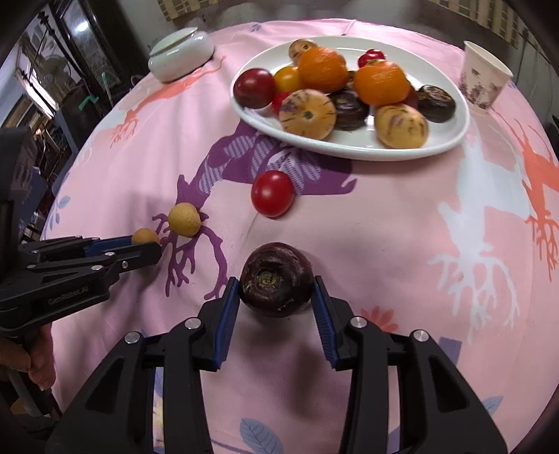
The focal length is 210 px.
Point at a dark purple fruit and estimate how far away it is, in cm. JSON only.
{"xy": [276, 278], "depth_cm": 11.1}
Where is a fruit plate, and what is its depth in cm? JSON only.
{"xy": [276, 57], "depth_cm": 22.1}
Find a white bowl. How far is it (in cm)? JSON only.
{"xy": [179, 56], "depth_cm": 26.7}
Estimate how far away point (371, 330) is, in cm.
6.9
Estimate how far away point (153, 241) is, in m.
0.15
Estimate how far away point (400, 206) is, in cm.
13.8
